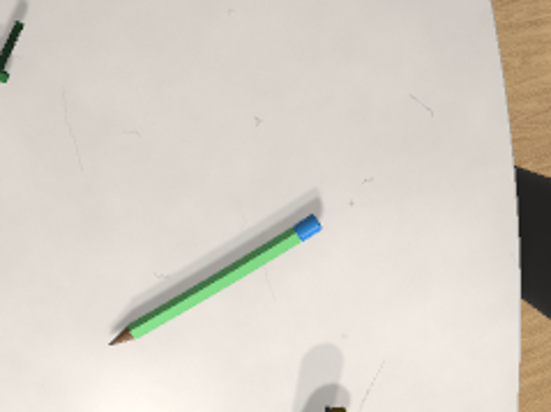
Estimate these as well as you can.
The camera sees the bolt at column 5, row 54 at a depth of 228 millimeters.
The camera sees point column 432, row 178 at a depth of 282 millimeters.
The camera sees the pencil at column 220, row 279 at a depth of 267 millimeters.
